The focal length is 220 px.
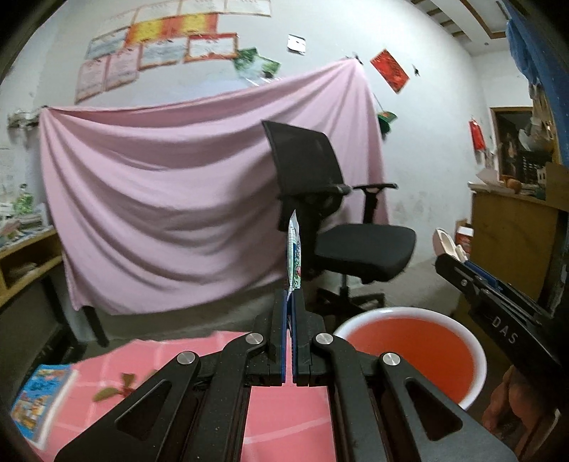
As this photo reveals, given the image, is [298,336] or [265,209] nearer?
[298,336]

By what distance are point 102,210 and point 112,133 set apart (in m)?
0.352

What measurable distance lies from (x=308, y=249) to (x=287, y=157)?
1.165 feet

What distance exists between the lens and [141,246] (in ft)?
2.650

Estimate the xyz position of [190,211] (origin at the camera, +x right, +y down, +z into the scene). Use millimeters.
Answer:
(-401, -122, 859)

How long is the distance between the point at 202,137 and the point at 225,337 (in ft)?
2.742

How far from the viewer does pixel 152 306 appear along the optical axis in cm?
85.2

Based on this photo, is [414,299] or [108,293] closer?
[108,293]

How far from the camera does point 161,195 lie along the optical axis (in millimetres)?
808

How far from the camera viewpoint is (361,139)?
43.38 inches

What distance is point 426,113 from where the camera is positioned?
1.340 m

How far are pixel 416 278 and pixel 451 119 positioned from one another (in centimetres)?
170.8

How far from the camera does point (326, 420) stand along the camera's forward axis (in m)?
0.174

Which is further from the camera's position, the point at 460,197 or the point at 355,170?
the point at 460,197

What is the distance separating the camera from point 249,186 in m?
0.948

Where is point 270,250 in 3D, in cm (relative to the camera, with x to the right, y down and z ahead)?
(-7.3, 4.8, 104.6)

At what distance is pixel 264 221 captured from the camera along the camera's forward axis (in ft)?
3.345

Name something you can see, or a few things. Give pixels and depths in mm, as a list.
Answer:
- pink-clothed counter (285,419): 179 mm
- flat wrapper (294,256): 134 mm
